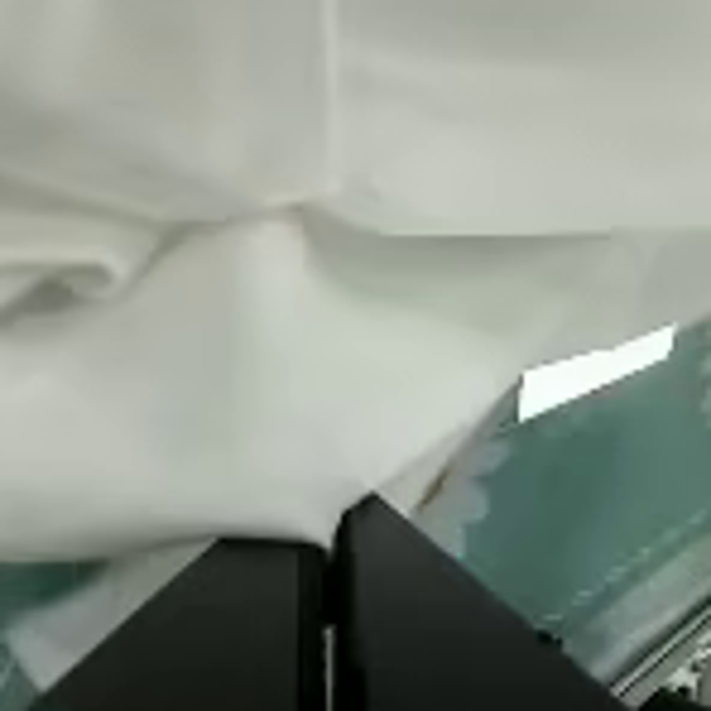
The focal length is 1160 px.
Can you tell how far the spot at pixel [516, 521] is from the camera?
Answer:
47.4 cm, roughly.
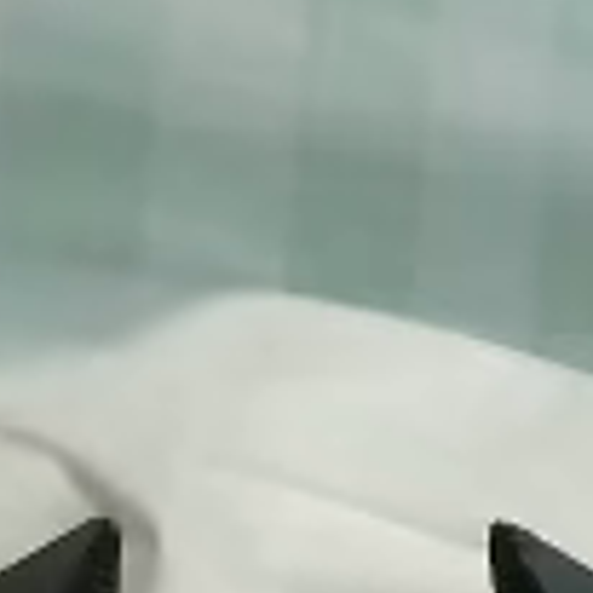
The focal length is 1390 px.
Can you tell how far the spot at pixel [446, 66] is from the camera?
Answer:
36.4 cm, roughly.
